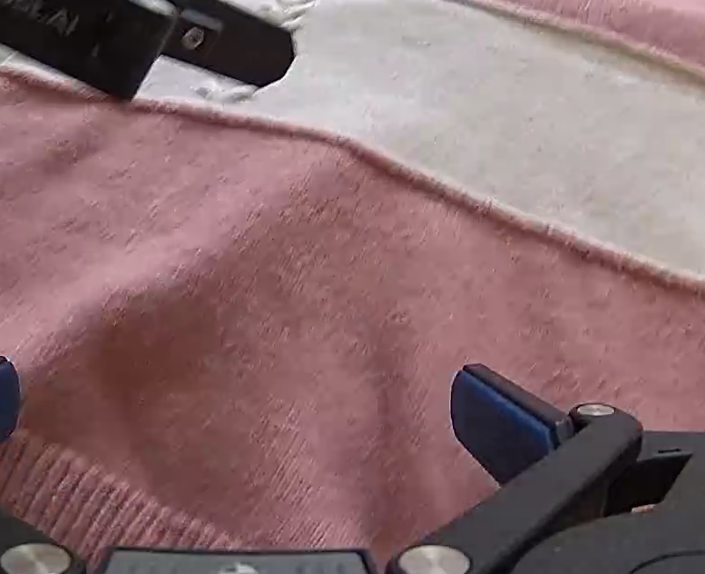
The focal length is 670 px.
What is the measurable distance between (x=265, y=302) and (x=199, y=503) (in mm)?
60

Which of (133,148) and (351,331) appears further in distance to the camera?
(133,148)

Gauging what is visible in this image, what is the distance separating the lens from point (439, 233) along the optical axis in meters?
0.207

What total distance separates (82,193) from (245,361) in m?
0.084

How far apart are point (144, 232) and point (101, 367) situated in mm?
46

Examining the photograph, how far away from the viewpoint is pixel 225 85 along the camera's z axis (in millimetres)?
237

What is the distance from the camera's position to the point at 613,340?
7.49 inches

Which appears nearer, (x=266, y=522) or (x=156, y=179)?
(x=266, y=522)

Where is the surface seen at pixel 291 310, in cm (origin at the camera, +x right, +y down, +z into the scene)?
(-1.7, 0.7, 19.3)

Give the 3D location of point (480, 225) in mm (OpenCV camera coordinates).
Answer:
(40, -18, 209)

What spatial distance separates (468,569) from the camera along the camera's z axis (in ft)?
0.204

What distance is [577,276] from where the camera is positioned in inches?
7.92

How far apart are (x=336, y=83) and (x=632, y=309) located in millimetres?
130

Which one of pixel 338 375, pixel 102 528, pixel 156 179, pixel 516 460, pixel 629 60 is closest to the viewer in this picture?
pixel 516 460

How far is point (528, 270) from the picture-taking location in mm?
202

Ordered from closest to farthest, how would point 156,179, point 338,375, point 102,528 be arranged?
1. point 102,528
2. point 338,375
3. point 156,179

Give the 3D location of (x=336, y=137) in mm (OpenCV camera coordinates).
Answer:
(-5, -49, 222)

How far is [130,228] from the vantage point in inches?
8.05

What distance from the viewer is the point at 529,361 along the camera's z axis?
0.186 m

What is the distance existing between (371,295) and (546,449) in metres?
0.099

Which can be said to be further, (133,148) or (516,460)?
(133,148)

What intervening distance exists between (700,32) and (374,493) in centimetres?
24.2

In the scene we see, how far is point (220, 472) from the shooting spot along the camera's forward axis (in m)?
0.169
